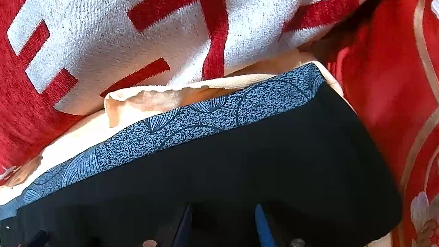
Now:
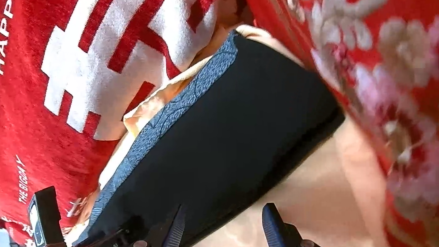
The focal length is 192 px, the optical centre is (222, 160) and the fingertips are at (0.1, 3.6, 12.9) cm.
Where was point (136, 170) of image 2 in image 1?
[104, 174]
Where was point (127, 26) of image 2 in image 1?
out of view
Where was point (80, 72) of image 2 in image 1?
[81, 2]
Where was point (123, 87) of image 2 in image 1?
[128, 54]
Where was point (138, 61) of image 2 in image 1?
[175, 29]
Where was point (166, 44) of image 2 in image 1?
[227, 29]
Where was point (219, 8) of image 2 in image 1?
[319, 33]
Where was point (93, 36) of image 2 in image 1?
out of view
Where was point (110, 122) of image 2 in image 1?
[85, 94]
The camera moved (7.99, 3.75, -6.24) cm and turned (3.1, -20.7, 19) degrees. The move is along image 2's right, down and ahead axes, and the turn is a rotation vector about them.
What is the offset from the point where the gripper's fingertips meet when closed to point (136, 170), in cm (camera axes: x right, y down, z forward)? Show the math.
Match in image 1: (104, 174)
Lens distortion: large, but it mostly cancels out here
Without the rotation = (104, 174) rotated by (-3.1, 20.7, -19) degrees = (194, 205)
Parallax in x = 194 - 136 = 58 px
Pixels from centre = 194 - 222 = -28 px
Depth = (focal length * move right - pixels from centre * move ahead) / parallax = (192 * 7.99 - (-28) * (-6.24)) / 58 = (1534.08 - 174.72) / 58 = 1359.36 / 58 = 23.4 cm
Right of the camera ~ -11.4 cm
Down from the camera ~ 1.3 cm
Offset = (right, down, depth) - fingertips = (-11.4, 1.3, 23.4) - (0.1, 3.6, 12.9) = (-11.5, -2.3, 10.5) cm
Between the fingers? no
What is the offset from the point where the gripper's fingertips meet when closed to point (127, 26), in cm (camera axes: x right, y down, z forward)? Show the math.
Match in image 1: out of view, so can't triangulate
Estimated depth ~ 14.9 cm
Right of the camera ~ -10.3 cm
Down from the camera ~ -14.4 cm
Offset = (right, down, depth) - fingertips = (-10.3, -14.4, 14.9) - (0.1, 3.6, 12.9) = (-10.4, -18.0, 2.0) cm
Between the fingers? no
